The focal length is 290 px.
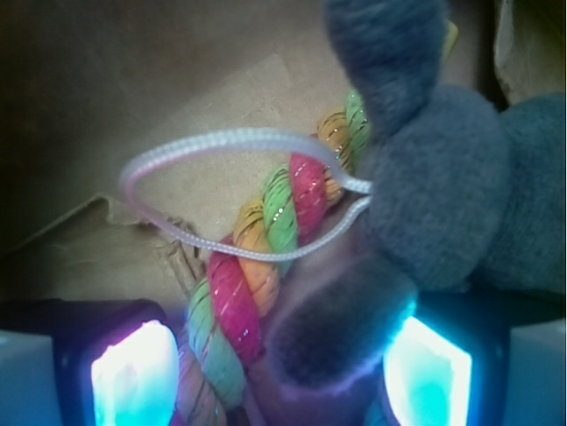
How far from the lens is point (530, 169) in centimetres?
5.1

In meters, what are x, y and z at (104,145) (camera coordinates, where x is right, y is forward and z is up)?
(-0.048, 0.082, 0.021)

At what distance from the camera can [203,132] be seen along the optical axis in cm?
8.3

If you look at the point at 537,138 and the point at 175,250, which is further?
the point at 175,250

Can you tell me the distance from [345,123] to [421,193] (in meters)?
0.03

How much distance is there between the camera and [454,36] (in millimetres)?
85

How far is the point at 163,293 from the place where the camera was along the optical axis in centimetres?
7.6

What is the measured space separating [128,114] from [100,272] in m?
0.04

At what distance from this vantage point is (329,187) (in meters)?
0.07

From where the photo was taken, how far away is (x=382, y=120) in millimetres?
50

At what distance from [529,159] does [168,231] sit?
3.24 inches

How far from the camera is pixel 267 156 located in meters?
0.08

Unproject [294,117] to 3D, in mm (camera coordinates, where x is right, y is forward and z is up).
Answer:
(7, 82, 28)

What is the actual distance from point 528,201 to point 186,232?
3.02 inches

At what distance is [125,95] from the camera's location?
3.21 inches

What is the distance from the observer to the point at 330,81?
0.08 meters

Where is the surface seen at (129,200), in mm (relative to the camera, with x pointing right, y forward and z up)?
(-39, 81, 5)

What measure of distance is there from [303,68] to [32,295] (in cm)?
10.2

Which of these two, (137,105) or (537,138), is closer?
(537,138)

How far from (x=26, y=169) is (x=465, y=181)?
0.11 m

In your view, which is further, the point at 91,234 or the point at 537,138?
the point at 91,234
